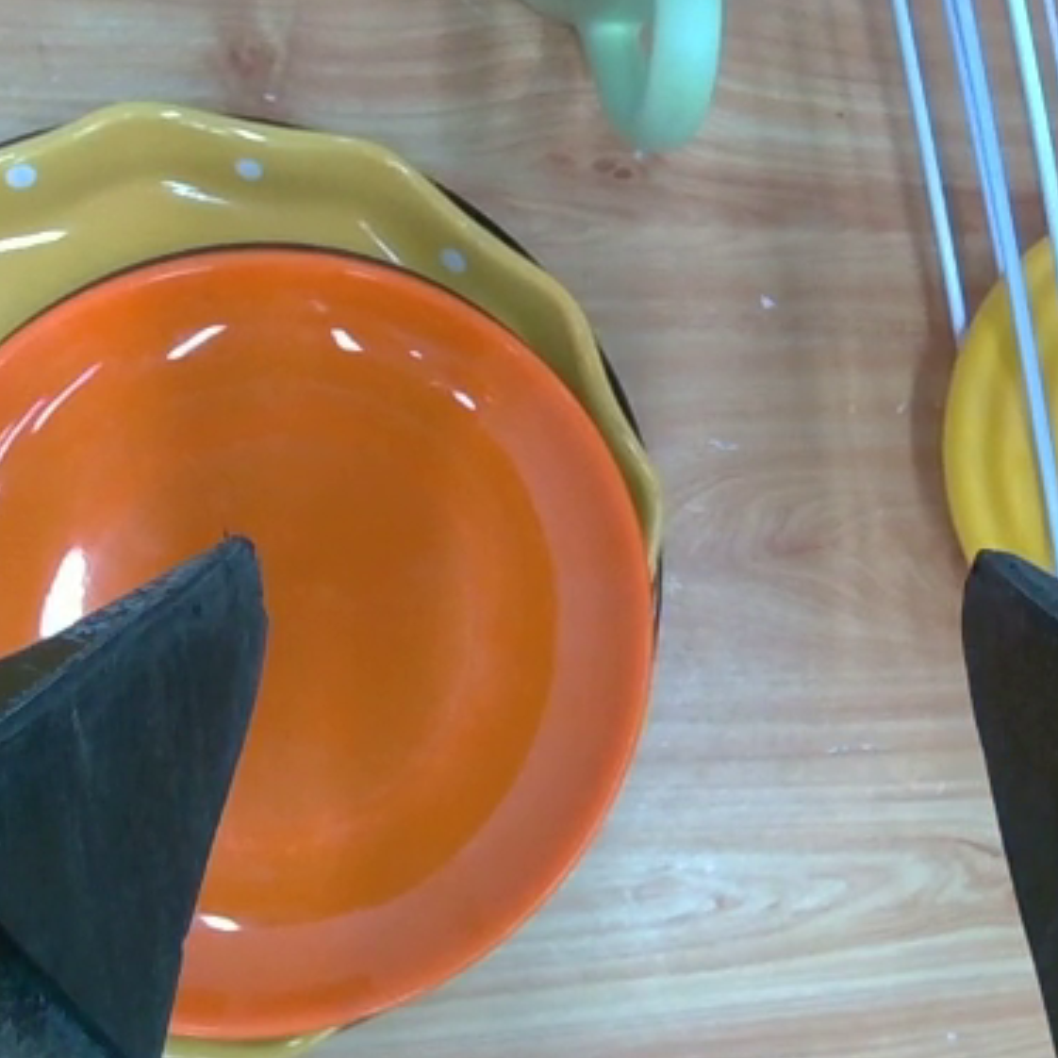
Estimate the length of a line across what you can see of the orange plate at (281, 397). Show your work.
Real size ≈ 14.9 cm
Edge pixels: (6, 342), (550, 886)
Size in pixels = sqrt((550 - 6)^2 + (886 - 342)^2) = 769 px
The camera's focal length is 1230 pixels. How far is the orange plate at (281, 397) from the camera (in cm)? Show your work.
Depth = focal length * real size / size in pixels = 1230 * 14.9 / 769 = 23.8 cm
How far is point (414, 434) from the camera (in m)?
0.26
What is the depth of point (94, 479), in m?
0.24
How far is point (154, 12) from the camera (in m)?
0.28
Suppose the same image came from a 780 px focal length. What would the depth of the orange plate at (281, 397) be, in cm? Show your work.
Depth = focal length * real size / size in pixels = 780 * 14.9 / 769 = 15.1 cm
